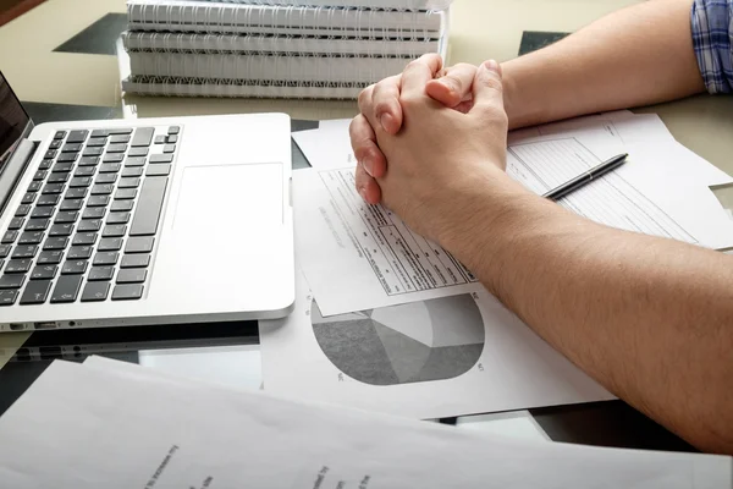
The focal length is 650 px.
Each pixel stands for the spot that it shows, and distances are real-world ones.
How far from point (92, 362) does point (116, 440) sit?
8cm

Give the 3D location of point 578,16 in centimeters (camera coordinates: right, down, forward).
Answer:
(35, -38, 109)

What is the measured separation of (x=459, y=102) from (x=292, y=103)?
0.26 m

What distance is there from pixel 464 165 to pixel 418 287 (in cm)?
14

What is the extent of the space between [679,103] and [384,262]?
1.66 feet

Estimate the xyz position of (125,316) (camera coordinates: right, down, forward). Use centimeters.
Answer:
(-19, 6, 51)

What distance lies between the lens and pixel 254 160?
70cm

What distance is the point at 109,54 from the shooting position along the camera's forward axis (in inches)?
38.8

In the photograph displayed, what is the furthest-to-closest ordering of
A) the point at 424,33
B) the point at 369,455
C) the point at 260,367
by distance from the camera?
the point at 424,33
the point at 260,367
the point at 369,455

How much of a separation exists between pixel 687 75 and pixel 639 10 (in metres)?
0.11

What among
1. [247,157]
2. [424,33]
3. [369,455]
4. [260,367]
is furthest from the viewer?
[424,33]

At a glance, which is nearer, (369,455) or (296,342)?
(369,455)

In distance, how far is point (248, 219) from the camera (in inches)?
24.0

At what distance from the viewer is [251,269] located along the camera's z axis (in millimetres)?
552

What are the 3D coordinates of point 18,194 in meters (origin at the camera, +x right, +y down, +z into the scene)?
(-0.34, -0.05, 0.63)

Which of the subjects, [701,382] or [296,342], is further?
[296,342]

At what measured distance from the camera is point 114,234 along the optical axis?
58 centimetres

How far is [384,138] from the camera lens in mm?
701

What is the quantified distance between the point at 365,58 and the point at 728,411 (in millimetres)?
612

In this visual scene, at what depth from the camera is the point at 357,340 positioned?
0.51 m

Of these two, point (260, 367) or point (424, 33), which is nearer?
point (260, 367)

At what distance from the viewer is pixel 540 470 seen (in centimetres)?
37

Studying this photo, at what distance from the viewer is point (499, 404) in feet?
1.49
